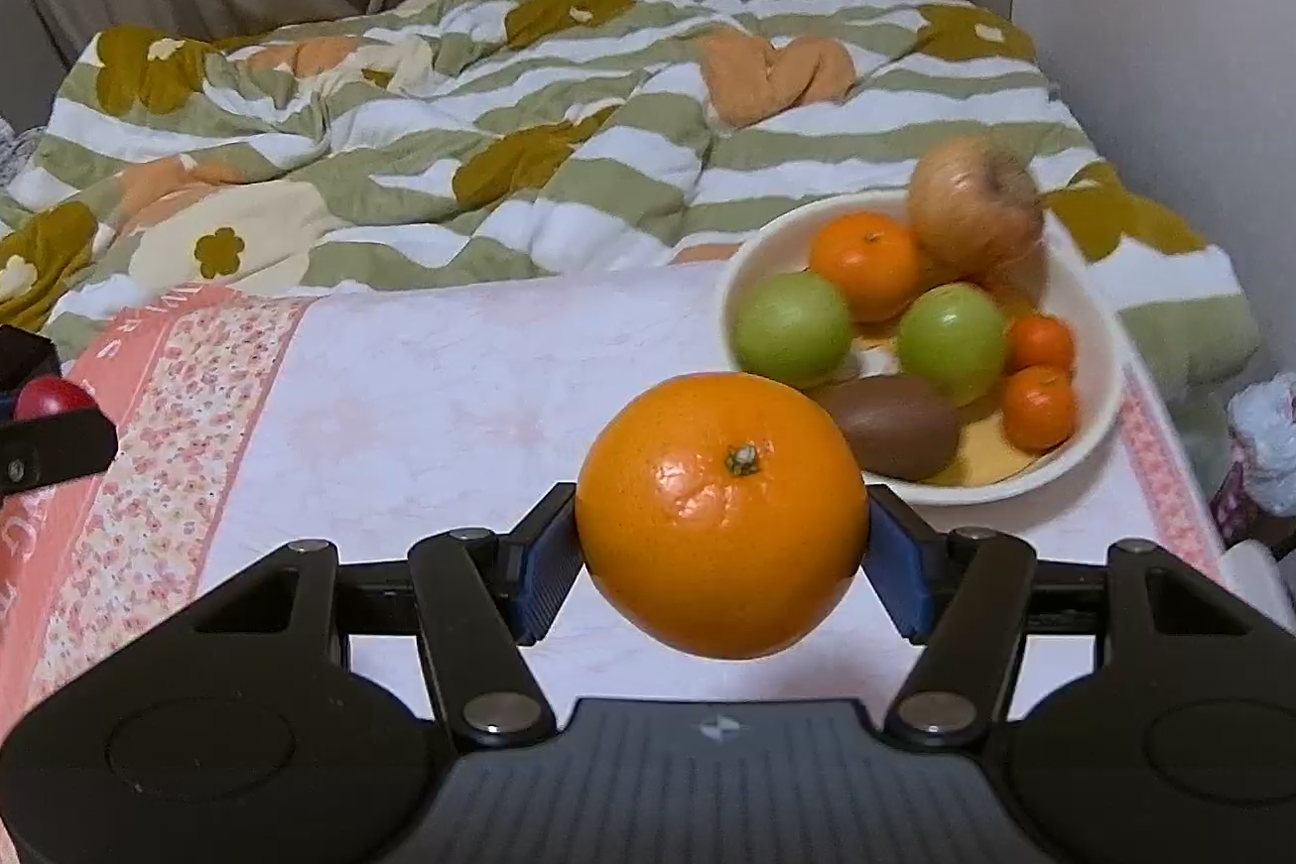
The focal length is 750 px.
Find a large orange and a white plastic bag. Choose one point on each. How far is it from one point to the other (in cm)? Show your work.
Large orange: at (719, 498), depth ≈ 11.4 cm
White plastic bag: at (1288, 417), depth ≈ 61.6 cm
Offset in the image plane ≈ 61.3 cm
Depth offset = 61.6 - 11.4 = 50.2 cm
Distance = sqrt(offset in the image plane^2 + depth offset^2) = sqrt(61.3^2 + 50.2^2) = 79.2 cm
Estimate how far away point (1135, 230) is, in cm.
55.2
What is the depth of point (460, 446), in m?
0.34
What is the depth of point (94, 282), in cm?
70.4
